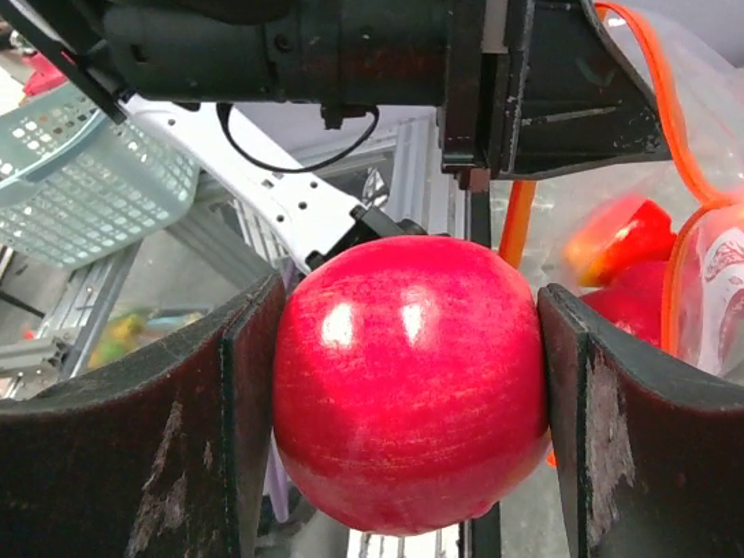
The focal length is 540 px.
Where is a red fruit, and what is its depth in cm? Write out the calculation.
Position in the image: (410, 421)
Edge pixels: (274, 385), (545, 385)
Apparent size = 545 − 274 = 271 px
Real size ≈ 6.1 cm
Distance = focal length × real size / apparent size = 540 × 6.1 / 271 = 12.2 cm
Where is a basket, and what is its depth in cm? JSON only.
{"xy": [85, 185], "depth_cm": 62.7}
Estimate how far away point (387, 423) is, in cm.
11.0
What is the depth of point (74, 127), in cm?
76.2
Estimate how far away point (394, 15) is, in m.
0.16
